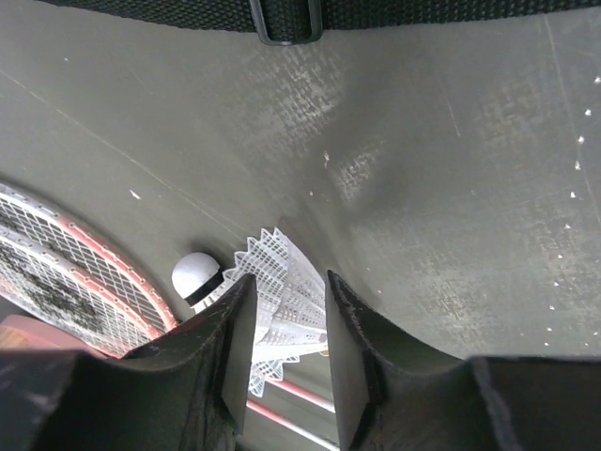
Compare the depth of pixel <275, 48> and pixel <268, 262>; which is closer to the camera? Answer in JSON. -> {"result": "pixel <275, 48>"}
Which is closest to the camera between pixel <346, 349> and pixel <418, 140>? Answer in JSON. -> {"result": "pixel <346, 349>"}
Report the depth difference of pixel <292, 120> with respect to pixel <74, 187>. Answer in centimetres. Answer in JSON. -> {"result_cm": -7.8}
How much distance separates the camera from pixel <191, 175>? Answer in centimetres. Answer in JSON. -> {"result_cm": 16.8}
